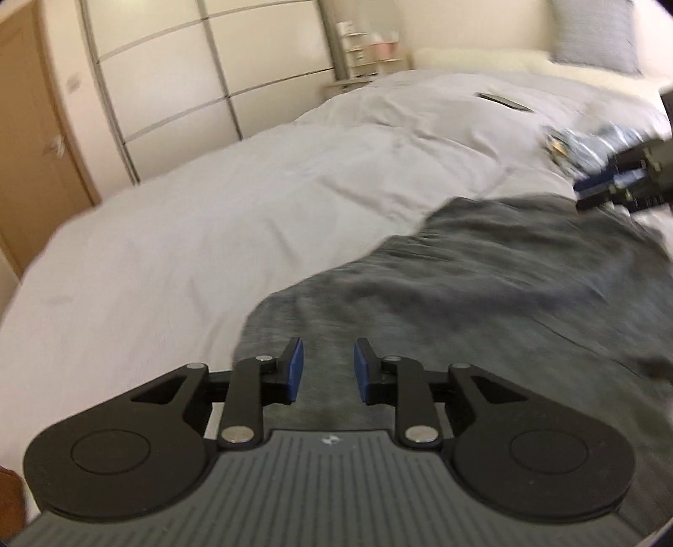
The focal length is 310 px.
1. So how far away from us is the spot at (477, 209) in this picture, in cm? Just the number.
35.6
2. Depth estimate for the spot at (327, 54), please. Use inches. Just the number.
84.0
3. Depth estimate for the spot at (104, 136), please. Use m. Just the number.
1.588
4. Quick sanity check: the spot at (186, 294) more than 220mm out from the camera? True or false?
true
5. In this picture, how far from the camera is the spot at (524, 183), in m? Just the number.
0.447
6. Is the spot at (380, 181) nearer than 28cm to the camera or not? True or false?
false
